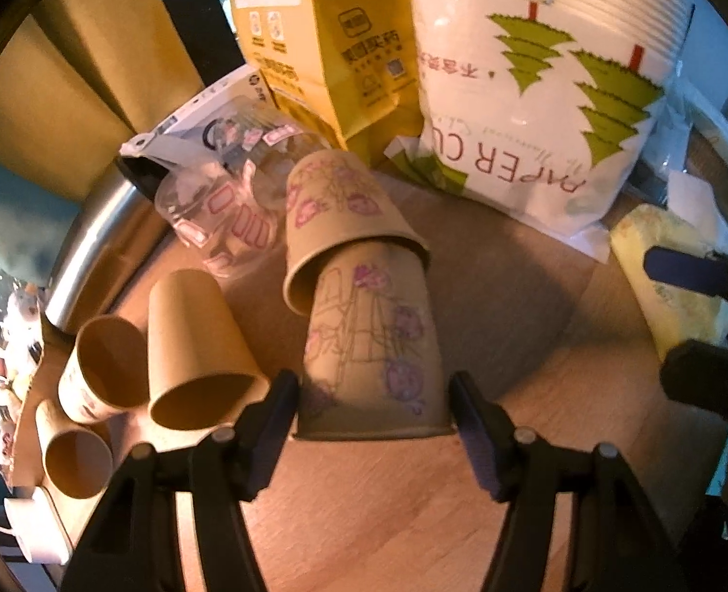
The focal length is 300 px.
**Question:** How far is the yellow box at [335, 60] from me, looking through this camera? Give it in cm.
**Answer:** 13.1

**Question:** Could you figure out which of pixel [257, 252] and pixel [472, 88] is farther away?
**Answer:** pixel [257, 252]

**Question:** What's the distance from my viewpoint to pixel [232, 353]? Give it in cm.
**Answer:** 13.2

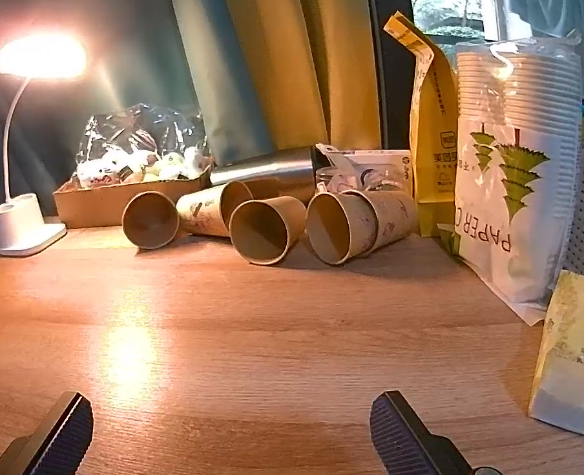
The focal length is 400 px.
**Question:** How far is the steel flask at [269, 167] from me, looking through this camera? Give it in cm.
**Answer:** 56.1

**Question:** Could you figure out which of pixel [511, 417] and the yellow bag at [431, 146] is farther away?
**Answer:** yellow bag at [431, 146]

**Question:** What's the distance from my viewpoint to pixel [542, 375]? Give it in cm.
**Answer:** 19.0

